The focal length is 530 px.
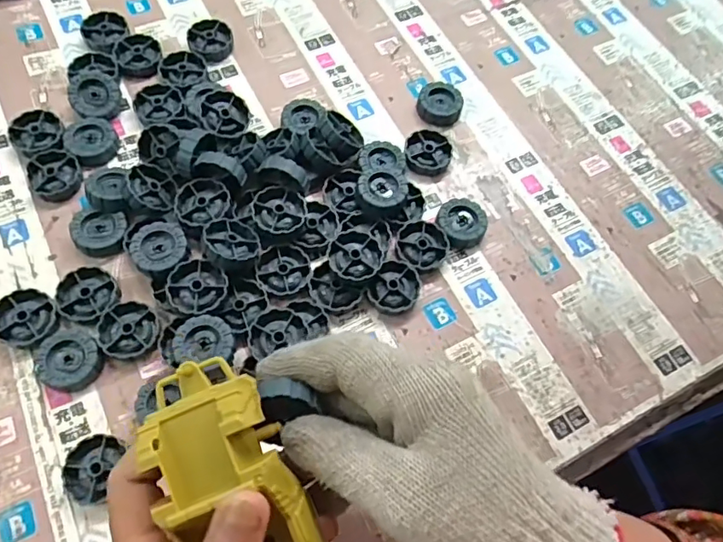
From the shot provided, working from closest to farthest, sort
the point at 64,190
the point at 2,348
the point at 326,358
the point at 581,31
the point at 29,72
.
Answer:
the point at 326,358
the point at 2,348
the point at 64,190
the point at 29,72
the point at 581,31

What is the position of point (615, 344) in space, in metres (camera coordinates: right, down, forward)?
(0.184, 0.053, 0.383)

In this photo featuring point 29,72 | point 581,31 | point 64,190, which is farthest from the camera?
point 581,31

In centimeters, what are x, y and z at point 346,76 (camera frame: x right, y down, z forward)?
(-1.3, -17.4, 47.0)

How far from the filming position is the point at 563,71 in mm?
486

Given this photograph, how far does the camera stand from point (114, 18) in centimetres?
46.0

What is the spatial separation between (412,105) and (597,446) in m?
0.305

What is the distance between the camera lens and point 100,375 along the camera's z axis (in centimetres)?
34.2

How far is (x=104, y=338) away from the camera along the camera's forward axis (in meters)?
0.345

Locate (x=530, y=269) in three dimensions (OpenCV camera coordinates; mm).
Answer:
(129, -1, 404)

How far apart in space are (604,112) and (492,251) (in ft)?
0.592

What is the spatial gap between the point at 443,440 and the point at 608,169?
12.80 inches

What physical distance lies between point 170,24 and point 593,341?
0.448 metres

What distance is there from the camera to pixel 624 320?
39.2cm

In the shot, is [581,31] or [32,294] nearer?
[32,294]

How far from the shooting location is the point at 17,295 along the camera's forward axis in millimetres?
351

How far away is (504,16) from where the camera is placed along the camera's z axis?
51.4 cm

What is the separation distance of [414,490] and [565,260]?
25.7cm

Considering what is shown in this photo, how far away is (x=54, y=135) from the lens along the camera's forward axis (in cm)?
40.5

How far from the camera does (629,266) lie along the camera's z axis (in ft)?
1.346

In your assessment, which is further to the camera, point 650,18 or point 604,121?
point 650,18

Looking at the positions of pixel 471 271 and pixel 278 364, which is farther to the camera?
pixel 471 271

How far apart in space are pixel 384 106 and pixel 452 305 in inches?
7.44
